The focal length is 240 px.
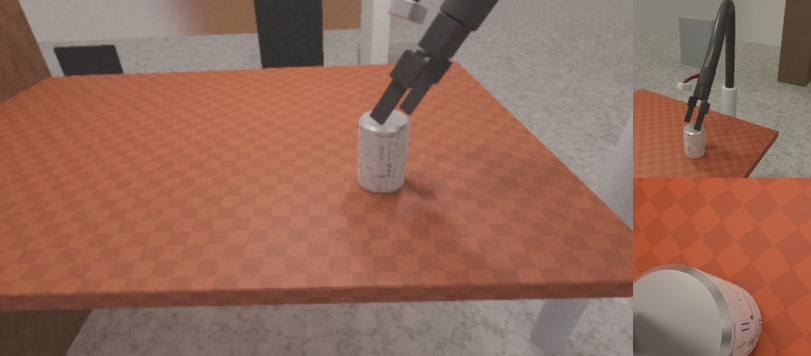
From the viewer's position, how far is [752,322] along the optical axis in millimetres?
175

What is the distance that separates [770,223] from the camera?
23.5 cm

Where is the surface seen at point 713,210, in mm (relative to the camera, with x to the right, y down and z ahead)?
(-9, -61, 257)

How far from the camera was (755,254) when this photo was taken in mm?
234

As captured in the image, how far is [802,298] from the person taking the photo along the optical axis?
21.5 centimetres

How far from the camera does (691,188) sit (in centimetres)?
27.0

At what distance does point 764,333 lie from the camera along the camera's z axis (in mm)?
220

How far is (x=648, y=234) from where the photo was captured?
10.90 inches

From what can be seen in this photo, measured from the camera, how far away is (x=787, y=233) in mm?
229

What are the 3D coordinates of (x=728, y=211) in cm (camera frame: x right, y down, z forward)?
(0.7, -5.8, 25.1)

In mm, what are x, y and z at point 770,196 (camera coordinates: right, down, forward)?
(49, -71, 240)

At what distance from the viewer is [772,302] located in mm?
222
